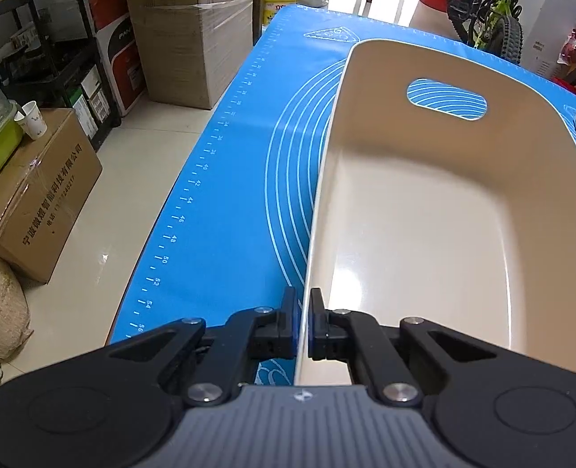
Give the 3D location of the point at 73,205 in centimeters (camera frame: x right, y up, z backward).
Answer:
(-57.7, 6.9, -76.0)

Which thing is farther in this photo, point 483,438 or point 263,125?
point 263,125

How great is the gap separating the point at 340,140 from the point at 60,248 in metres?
0.789

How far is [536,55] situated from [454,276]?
1.513 meters

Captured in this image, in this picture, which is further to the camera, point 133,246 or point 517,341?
point 133,246

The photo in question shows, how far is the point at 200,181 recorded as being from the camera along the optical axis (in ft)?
0.972

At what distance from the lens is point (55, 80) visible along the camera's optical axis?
2.043ft

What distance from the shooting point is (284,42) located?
1.406 ft

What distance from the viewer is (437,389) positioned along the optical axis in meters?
0.064

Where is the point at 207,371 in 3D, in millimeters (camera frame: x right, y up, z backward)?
(-18, -30, -68)

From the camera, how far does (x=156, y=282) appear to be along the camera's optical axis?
0.248 metres

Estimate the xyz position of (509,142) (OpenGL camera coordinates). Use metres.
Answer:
(0.217, 0.087, -0.266)

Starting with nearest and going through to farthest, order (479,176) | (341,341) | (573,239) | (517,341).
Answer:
1. (341,341)
2. (573,239)
3. (517,341)
4. (479,176)

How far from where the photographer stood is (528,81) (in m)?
0.448

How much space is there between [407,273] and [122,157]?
3.010 ft

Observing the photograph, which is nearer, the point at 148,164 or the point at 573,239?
the point at 573,239

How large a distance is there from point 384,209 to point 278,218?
0.095 metres

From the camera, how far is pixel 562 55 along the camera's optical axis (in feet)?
2.948

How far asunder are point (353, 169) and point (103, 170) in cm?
84.7

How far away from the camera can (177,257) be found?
0.259m

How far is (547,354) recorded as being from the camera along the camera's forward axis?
188 mm

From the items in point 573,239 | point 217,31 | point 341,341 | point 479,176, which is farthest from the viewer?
point 217,31

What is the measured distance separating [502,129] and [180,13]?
0.827 metres
